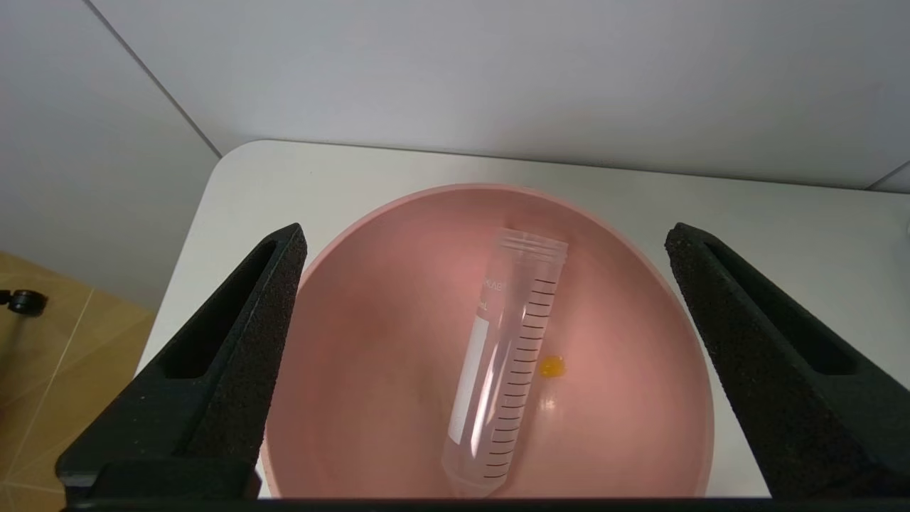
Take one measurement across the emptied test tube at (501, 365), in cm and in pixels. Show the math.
True size ≈ 2.9 cm
Opposite edges: (465, 356), (534, 374)
Apparent size = √((534 - 465)² + (374 - 356)²) = 71 px
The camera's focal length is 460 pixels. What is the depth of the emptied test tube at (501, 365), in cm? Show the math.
Depth = focal length · true size / apparent size = 460 · 2.9 / 71 = 18.8 cm
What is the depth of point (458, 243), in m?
0.204
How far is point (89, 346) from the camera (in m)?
1.037
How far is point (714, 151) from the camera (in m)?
0.247
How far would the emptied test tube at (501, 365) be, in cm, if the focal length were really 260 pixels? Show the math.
Depth = focal length · true size / apparent size = 260 · 2.9 / 71 = 10.6 cm
